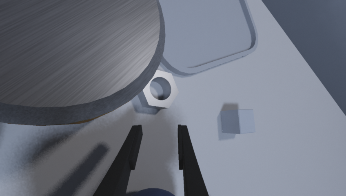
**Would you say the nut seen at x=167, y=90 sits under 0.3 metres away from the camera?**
yes

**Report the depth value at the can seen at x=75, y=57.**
From the look of it, the can seen at x=75, y=57 is 0.040 metres from the camera.

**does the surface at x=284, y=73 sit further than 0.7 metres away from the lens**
no

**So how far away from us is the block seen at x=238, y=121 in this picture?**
The block seen at x=238, y=121 is at a depth of 0.202 metres.

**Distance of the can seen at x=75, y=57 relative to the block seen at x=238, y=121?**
The straight-line distance between the block seen at x=238, y=121 and the can seen at x=75, y=57 is 0.199 metres.

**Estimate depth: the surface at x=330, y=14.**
Looking through the camera, the surface at x=330, y=14 is about 0.455 metres away.

